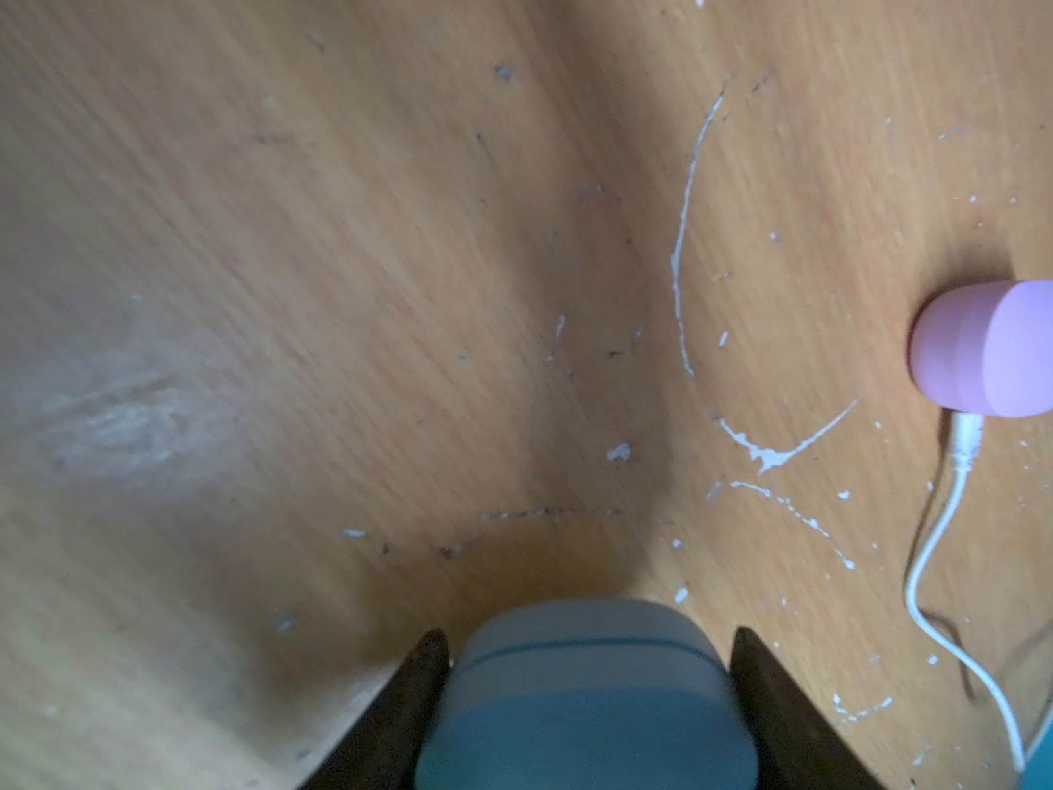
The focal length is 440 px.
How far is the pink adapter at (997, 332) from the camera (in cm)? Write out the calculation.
Physical span ≈ 3.8 cm
Endpoints: (997, 282), (997, 415)
Apparent span = 415 - 282 = 133 px
Distance from the camera = focal length × physical span / apparent span = 440 × 3.8 / 133 = 12.6 cm
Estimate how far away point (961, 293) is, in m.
0.144
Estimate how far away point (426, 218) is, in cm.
8.8
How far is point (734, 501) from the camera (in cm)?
12.9
